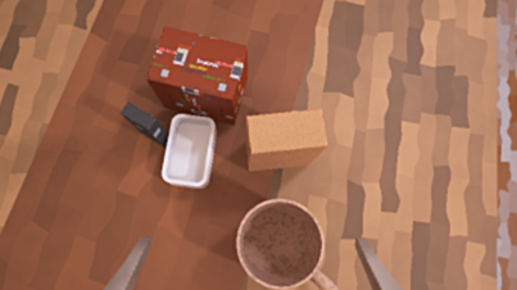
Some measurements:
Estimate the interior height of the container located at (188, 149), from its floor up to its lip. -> 1.8cm
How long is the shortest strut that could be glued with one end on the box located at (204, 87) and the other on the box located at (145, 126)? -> 2.4cm
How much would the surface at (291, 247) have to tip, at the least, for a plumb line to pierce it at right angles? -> 0°
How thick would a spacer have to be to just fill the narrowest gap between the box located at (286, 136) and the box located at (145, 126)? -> 7.9cm
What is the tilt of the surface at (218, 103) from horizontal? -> 89°
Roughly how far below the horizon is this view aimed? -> 75°
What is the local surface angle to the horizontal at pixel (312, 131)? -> 0°
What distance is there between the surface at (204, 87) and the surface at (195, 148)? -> 7.9cm
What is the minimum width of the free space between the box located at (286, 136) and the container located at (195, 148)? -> 3.2cm
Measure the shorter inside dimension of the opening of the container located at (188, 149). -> 3.7cm
